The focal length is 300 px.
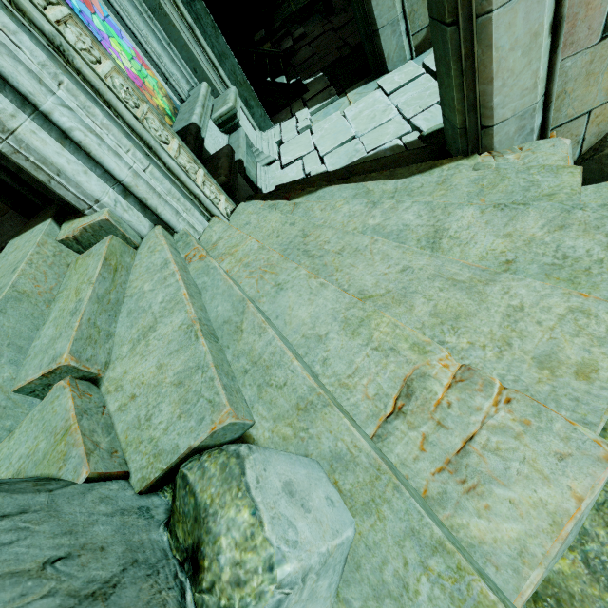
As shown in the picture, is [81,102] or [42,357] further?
[81,102]

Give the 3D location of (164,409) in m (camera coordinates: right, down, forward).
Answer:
(-0.75, 0.57, 1.63)

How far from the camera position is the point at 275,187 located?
205 inches

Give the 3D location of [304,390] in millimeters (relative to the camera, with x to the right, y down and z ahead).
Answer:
(2, 436, 1523)

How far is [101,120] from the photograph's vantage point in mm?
2564

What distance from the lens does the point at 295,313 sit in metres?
2.17

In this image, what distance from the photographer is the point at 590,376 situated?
1.38m

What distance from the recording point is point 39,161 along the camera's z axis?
236cm

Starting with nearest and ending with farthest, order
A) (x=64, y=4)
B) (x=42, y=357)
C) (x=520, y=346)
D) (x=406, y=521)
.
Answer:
(x=406, y=521)
(x=520, y=346)
(x=42, y=357)
(x=64, y=4)

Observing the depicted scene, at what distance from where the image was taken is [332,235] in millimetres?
2686

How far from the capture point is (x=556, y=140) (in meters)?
2.81

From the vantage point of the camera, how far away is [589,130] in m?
3.17

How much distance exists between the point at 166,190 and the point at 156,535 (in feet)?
9.62

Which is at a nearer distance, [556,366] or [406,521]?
[406,521]

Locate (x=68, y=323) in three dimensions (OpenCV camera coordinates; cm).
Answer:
(-164, 14, 212)

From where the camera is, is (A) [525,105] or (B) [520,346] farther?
(A) [525,105]

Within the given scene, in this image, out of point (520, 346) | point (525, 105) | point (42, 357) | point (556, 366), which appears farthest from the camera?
point (525, 105)

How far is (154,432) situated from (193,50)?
6.81 metres

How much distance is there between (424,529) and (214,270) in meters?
2.13

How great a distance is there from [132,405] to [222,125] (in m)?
5.70

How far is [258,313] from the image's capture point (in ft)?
6.55

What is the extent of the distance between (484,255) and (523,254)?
8.7 inches

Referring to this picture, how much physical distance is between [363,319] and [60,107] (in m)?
2.83
